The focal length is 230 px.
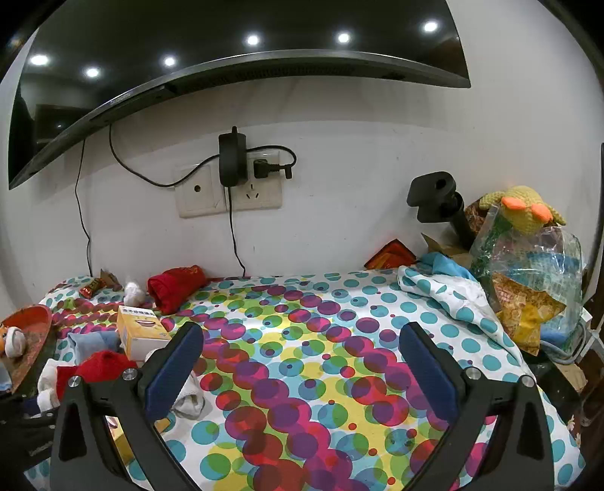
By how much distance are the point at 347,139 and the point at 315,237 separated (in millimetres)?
160

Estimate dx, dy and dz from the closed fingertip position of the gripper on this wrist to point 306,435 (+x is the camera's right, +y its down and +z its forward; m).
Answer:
(0.003, 0.098, 0.008)

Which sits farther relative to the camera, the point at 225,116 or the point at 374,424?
the point at 225,116

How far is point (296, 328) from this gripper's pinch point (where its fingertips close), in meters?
0.141

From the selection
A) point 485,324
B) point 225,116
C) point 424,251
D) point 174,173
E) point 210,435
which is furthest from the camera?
point 424,251

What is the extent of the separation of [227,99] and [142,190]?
0.205 m

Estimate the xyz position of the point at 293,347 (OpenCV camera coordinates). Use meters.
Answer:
(-0.008, 0.096, 0.234)

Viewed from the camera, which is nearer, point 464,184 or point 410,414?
point 410,414

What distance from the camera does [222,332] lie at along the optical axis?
25.7 cm

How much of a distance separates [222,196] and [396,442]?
0.362m

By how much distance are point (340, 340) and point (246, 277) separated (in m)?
0.207

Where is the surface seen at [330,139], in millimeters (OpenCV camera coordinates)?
(44, -171, 309)

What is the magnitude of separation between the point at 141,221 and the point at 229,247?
0.174m

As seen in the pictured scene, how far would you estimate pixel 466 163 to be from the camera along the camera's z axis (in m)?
0.322

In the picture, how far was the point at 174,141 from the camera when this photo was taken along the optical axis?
29.4cm

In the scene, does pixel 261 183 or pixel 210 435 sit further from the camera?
pixel 261 183

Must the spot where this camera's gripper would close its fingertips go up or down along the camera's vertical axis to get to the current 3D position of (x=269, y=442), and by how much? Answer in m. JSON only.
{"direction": "down", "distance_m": 0.103}

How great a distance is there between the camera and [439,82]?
0.212m

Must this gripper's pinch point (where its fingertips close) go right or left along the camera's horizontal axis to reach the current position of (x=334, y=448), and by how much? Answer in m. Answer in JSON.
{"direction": "right", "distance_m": 0.023}

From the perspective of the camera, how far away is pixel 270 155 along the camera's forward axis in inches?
12.24

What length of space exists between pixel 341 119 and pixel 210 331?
34.1cm

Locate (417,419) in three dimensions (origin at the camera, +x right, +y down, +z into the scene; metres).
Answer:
(0.093, 0.130, 0.134)

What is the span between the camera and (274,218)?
1.152ft

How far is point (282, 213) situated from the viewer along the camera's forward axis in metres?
0.349

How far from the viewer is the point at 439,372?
0.217 ft

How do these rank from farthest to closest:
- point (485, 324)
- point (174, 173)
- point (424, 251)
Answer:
point (424, 251)
point (174, 173)
point (485, 324)

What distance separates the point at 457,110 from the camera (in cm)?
28.4
